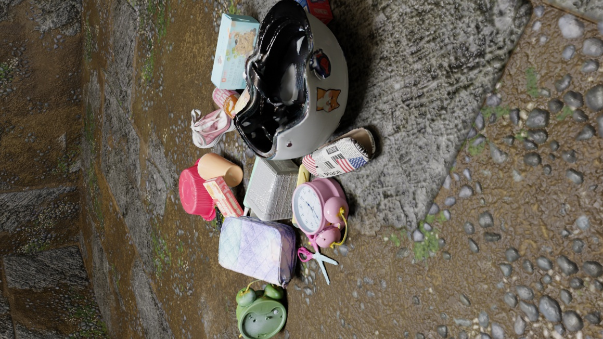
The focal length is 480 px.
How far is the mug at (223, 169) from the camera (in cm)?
126.7
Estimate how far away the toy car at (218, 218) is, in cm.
133.7
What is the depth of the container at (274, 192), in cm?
103.2
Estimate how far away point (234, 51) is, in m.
1.11
